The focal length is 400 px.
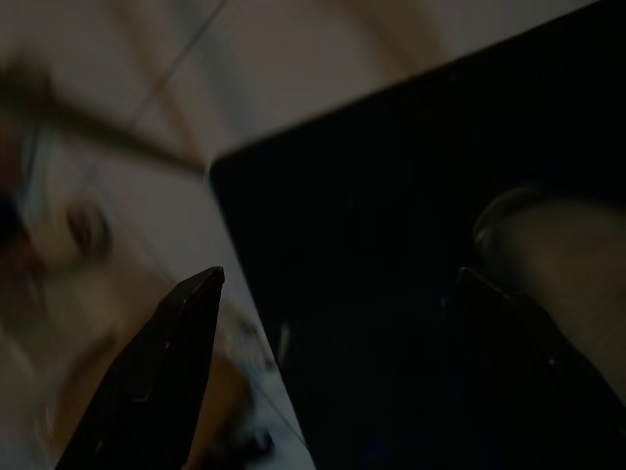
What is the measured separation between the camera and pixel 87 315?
36.29 inches

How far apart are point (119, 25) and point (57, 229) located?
1.584 ft

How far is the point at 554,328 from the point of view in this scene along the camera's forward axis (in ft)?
0.255

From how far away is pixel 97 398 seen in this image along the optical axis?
69 millimetres

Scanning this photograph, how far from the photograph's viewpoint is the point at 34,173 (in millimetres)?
936

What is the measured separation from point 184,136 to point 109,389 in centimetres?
88.1

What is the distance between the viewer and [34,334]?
3.049 feet

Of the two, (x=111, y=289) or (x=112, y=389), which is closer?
(x=112, y=389)

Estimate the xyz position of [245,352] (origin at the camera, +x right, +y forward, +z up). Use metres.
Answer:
(-0.140, 0.801, -0.242)

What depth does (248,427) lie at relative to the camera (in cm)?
78.8

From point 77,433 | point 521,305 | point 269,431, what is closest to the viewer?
point 77,433

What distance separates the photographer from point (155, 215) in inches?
34.65

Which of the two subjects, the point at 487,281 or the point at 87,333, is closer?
the point at 487,281

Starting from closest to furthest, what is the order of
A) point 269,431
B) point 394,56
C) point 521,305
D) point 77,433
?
1. point 77,433
2. point 521,305
3. point 394,56
4. point 269,431

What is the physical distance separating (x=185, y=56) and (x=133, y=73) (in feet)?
0.473

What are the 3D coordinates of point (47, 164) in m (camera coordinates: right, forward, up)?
(-0.620, 0.923, 0.154)

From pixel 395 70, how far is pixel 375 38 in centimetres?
8.3

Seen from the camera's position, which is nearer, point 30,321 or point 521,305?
point 521,305

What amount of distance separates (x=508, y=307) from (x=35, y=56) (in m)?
1.238

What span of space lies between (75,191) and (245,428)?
0.645m

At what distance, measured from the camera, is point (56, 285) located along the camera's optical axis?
3.100 feet

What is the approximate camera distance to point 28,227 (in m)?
0.945

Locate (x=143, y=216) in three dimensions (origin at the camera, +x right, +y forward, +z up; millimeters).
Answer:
(-384, 891, 31)
